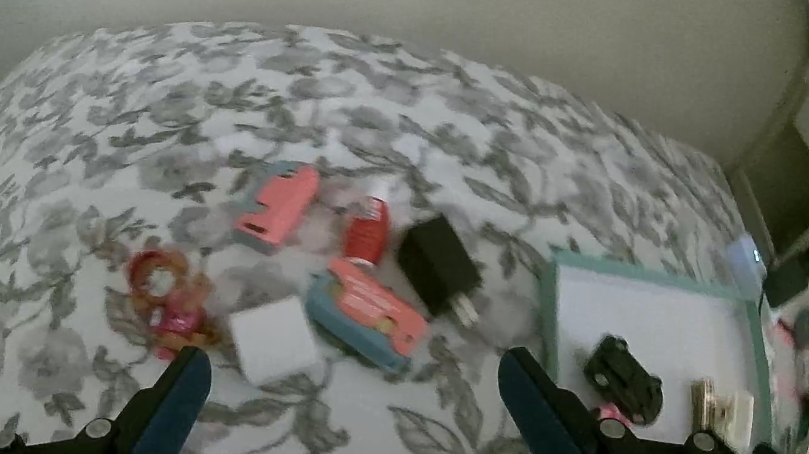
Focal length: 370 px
Prompt: Would tapping the white cube located at [273, 344] from the right move it closer to the middle of the image?
Response: no

Prompt: Dragging the white cube located at [273, 344] to the right in the image: toward the centre or away from the centre?
Response: toward the centre

